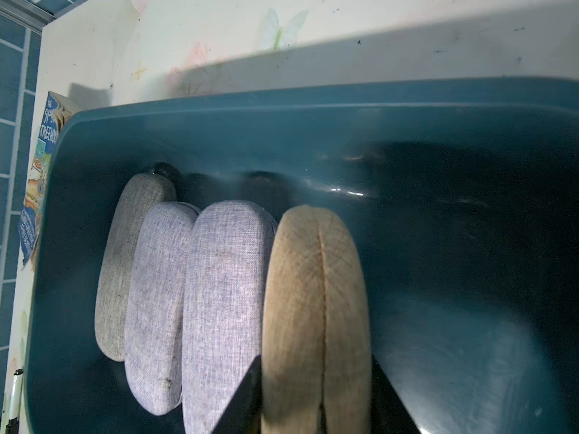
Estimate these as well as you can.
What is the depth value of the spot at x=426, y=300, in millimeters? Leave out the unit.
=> 128
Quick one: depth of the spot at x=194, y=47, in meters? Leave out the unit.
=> 0.258
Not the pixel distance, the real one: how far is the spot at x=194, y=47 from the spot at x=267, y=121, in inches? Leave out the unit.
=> 8.2
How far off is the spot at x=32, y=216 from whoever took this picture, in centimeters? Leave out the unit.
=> 35.4
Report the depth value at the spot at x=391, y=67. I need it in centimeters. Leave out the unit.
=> 15.1
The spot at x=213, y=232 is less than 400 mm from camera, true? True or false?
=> true
